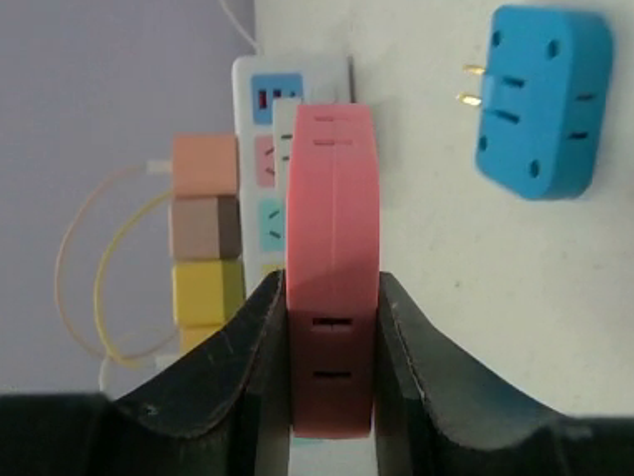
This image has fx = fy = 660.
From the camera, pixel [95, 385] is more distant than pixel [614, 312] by 605 millimetres.
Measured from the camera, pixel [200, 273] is 377 millimetres away.
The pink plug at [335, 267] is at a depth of 118 millimetres.
